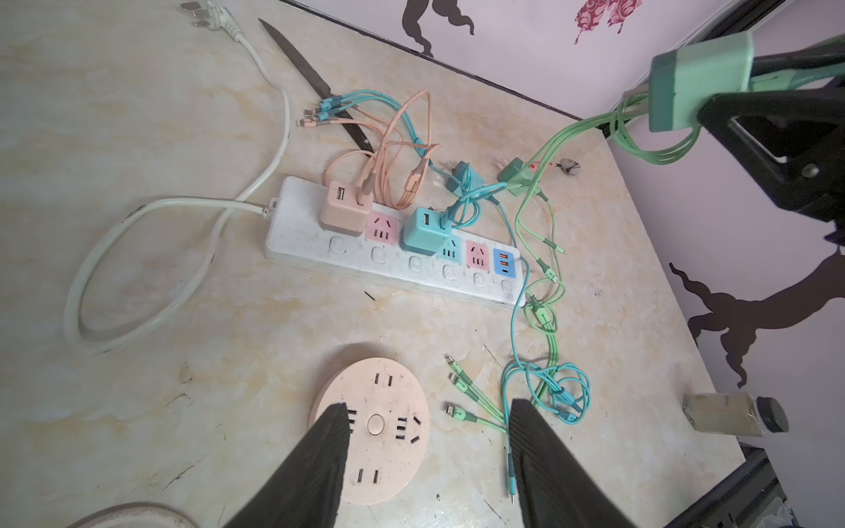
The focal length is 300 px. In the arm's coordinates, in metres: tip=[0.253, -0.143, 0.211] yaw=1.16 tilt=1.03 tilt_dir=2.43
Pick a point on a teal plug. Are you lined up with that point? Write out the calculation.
Teal plug: at (423, 230)
Where the gripper would land if it went straight down: (322, 421)
Offset right in the picture ≈ 0.057 m
Offset up in the picture ≈ 0.154 m
Picture right, in the arm's axes = (cos(yaw), sin(yaw)) = (cos(1.16), sin(1.16)) = (0.399, 0.917)
Picture up, in the arm's axes = (-sin(yaw), cos(yaw)) = (-0.917, 0.399)
Move = offset right · picture right + offset up · picture up = 0.057 · (0.399, 0.917) + 0.154 · (-0.917, 0.399) = (-0.118, 0.114) m
New position = tip + move = (0.253, -0.143) + (-0.118, 0.114) = (0.135, -0.029) m
Distance to move = √((-0.118)² + 0.114²) = 0.164 m
Lined up (within 0.02 m)? 0.164 ≥ 0.02, so no
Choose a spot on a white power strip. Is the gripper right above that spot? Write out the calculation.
White power strip: at (301, 237)
Where the gripper would land if it went straight down: (322, 421)
Offset right in the picture ≈ -0.048 m
Offset up in the picture ≈ 0.142 m
Picture right, in the arm's axes = (cos(yaw), sin(yaw)) = (cos(1.16), sin(1.16)) = (0.399, 0.917)
Picture up, in the arm's axes = (-sin(yaw), cos(yaw)) = (-0.917, 0.399)
Move = offset right · picture right + offset up · picture up = -0.048 · (0.399, 0.917) + 0.142 · (-0.917, 0.399) = (-0.149, 0.013) m
New position = tip + move = (0.253, -0.143) + (-0.149, 0.013) = (0.104, -0.130) m
Distance to move = √((-0.149)² + 0.013²) = 0.150 m
Lined up (within 0.02 m)? 0.150 ≥ 0.02, so no
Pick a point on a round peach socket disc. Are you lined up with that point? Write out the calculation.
Round peach socket disc: at (372, 429)
Where the gripper would land if it went straight down: (322, 421)
Offset right in the picture ≈ 0.036 m
Offset up in the picture ≈ -0.005 m
Picture right, in the arm's axes = (cos(yaw), sin(yaw)) = (cos(1.16), sin(1.16)) = (0.399, 0.917)
Picture up, in the arm's axes = (-sin(yaw), cos(yaw)) = (-0.917, 0.399)
Move = offset right · picture right + offset up · picture up = 0.036 · (0.399, 0.917) + (-0.005) · (-0.917, 0.399) = (0.019, 0.031) m
New position = tip + move = (0.253, -0.143) + (0.019, 0.031) = (0.272, -0.112) m
Distance to move = √(0.019² + 0.031²) = 0.036 m
Lined up (within 0.02 m)? 0.036 ≥ 0.02, so no
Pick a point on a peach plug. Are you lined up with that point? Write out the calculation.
Peach plug: at (340, 207)
Where the gripper would land if it went straight down: (322, 421)
Offset right in the picture ≈ -0.022 m, after correcting for the viewing angle (in raw pixels, the point is right of the landing spot)
Offset up in the picture ≈ 0.153 m
Picture right, in the arm's axes = (cos(yaw), sin(yaw)) = (cos(1.16), sin(1.16)) = (0.399, 0.917)
Picture up, in the arm's axes = (-sin(yaw), cos(yaw)) = (-0.917, 0.399)
Move = offset right · picture right + offset up · picture up = -0.022 · (0.399, 0.917) + 0.153 · (-0.917, 0.399) = (-0.149, 0.041) m
New position = tip + move = (0.253, -0.143) + (-0.149, 0.041) = (0.104, -0.102) m
Distance to move = √((-0.149)² + 0.041²) = 0.155 m
Lined up (within 0.02 m)? 0.155 ≥ 0.02, so no
